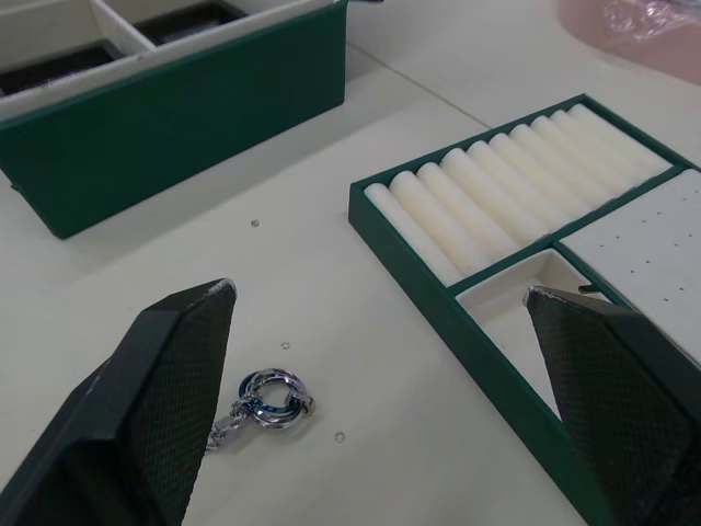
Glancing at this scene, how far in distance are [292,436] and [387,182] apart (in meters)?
0.11

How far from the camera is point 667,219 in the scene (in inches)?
7.08

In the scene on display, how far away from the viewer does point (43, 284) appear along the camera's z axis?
177mm

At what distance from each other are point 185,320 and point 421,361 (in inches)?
4.25

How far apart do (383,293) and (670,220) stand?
0.12 m

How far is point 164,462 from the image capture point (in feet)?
0.21

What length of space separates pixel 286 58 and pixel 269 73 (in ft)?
0.04

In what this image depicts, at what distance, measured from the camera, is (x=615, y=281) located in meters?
0.16

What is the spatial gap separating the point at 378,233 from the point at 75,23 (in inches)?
8.97

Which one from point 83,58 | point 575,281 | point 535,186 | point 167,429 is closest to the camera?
point 167,429

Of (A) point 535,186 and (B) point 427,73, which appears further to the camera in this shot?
(B) point 427,73

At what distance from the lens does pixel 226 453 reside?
13.9cm

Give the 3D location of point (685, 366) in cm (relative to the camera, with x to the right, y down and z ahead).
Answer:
(5.0, 1.5, 6.3)

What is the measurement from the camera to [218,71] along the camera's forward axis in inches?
7.66

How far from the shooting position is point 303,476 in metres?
0.14

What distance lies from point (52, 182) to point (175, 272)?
61 mm

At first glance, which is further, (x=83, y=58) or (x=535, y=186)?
(x=83, y=58)

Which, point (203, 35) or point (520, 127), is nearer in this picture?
point (203, 35)

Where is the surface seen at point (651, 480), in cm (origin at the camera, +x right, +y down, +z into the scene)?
(4.3, 3.1, 6.2)

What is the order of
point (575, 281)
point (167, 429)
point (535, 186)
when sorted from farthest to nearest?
point (535, 186) → point (575, 281) → point (167, 429)

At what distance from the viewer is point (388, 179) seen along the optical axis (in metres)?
0.19

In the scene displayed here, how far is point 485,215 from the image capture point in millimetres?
185

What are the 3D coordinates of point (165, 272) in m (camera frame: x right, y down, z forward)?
(-0.079, 0.003, 0.182)
